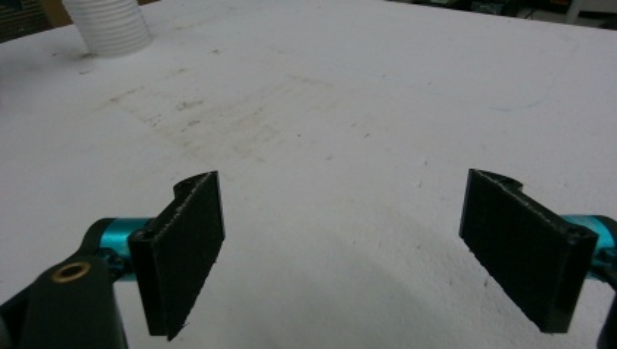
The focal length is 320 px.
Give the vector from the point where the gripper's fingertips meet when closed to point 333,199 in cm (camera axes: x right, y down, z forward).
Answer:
(0.5, 0.7, 5.3)

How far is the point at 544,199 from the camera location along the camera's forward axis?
6.06 inches

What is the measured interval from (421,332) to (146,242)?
0.099 m

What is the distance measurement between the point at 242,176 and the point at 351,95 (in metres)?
0.114

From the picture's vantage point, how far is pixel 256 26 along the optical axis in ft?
1.294

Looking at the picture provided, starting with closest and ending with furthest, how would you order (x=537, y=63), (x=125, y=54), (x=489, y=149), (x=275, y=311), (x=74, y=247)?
(x=275, y=311)
(x=74, y=247)
(x=489, y=149)
(x=537, y=63)
(x=125, y=54)

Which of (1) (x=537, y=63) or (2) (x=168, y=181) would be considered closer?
(2) (x=168, y=181)

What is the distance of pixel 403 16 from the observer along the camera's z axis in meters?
0.382

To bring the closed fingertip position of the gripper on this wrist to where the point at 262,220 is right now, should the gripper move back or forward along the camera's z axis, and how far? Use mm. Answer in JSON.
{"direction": "forward", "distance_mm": 47}

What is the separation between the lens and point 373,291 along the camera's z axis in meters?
0.127

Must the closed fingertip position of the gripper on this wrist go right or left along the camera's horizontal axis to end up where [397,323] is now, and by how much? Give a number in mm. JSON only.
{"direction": "right", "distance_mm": 25}

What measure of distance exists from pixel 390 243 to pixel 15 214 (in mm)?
205

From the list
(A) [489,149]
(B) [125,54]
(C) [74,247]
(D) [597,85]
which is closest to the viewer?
(C) [74,247]

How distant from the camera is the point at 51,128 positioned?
0.245 metres

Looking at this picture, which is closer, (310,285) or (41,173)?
(310,285)

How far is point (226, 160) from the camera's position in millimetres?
198

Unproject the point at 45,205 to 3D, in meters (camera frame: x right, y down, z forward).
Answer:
(-0.150, 0.018, 0.180)

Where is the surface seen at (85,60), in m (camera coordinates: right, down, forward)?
(-0.251, -0.128, 0.354)

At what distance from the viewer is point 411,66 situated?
0.277m

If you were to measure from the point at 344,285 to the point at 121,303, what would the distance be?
86 mm

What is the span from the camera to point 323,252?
0.142m

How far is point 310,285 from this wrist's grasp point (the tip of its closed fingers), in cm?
4.4

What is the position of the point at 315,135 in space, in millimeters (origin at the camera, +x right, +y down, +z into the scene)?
(5, -25, 210)

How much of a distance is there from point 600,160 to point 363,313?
6.29 inches

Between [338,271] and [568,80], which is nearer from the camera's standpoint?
[338,271]

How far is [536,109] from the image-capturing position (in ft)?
0.698

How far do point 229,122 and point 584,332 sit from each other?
0.216 metres
